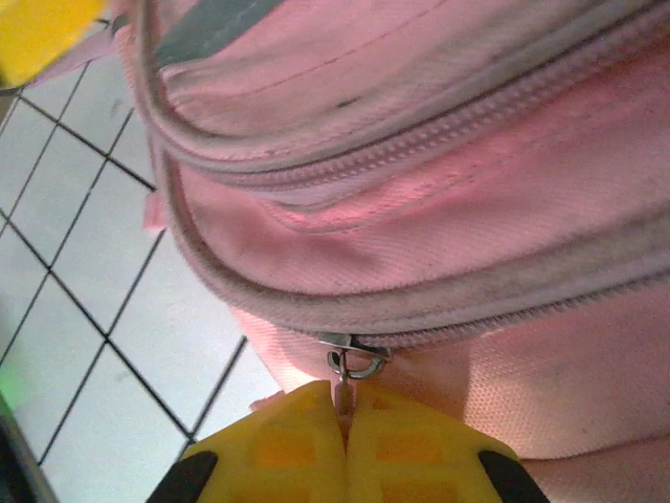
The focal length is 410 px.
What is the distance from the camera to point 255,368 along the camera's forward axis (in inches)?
8.26

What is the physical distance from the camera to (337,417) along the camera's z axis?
75 mm

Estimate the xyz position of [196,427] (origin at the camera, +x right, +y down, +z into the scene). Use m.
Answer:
(-0.074, 0.091, 0.219)

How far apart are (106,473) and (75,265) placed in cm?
14.8

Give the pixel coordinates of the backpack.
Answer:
(441, 211)

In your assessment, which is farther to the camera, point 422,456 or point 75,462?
point 75,462

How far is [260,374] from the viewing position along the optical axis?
20.8 cm

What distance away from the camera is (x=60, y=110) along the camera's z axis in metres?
0.37

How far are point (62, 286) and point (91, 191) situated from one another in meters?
0.08

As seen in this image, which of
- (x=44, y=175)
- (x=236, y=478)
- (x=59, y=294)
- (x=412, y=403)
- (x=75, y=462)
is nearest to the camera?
(x=236, y=478)

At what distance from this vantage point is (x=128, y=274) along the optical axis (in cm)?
27.4

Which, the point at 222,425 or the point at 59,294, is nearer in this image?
the point at 222,425

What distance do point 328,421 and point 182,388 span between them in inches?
7.24

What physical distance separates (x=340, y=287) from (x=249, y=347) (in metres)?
0.14

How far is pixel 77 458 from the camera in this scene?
25.8 centimetres

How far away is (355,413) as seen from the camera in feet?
0.25

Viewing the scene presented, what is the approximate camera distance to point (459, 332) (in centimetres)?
8.3

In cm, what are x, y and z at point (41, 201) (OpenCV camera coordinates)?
(-25.3, -4.7, 35.3)
